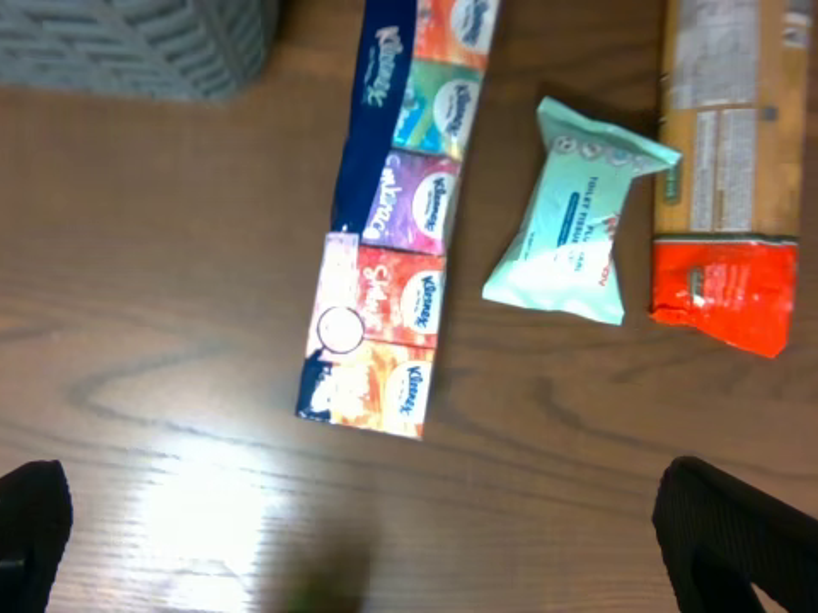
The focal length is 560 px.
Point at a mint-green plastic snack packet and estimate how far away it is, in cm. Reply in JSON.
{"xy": [553, 274], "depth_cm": 33.6}
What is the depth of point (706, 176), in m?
0.342
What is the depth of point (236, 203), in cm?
36.7
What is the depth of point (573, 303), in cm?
34.4
